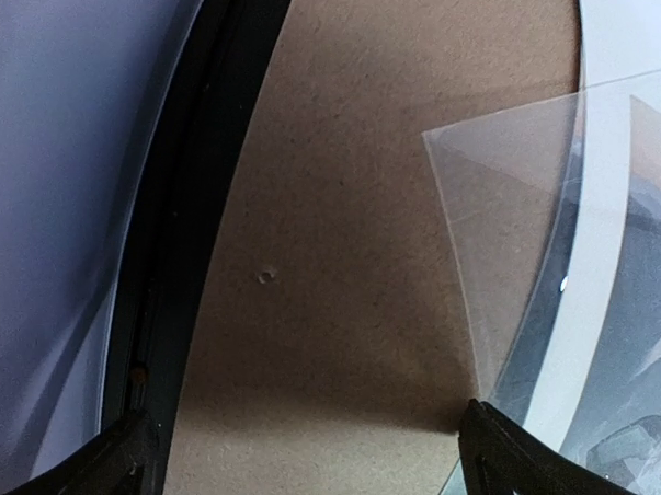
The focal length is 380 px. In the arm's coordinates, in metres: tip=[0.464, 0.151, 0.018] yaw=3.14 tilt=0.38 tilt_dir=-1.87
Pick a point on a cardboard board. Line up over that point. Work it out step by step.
Cardboard board: pixel (330, 377)
Where the gripper would land: (309, 432)
Gap right in the picture ≈ 0.006 m
Gap up in the picture ≈ 0.018 m
Picture right, in the arm's axes = (cos(yaw), sin(yaw)) = (cos(3.14), sin(3.14)) = (-1.000, 0.002)
Picture up, in the arm's axes = (-sin(yaw), cos(yaw)) = (-0.002, -1.000)
Move = gap right · picture right + gap up · picture up = 0.006 · (-1.000, 0.002) + 0.018 · (-0.002, -1.000) = (-0.006, -0.018) m
New position = tip + move = (0.464, 0.151) + (-0.006, -0.018) = (0.458, 0.133) m
Length of the move = √((-0.006)² + (-0.018)²) = 0.019 m
Lined up before moving (within 0.02 m)? 0.019 < 0.02, so yes
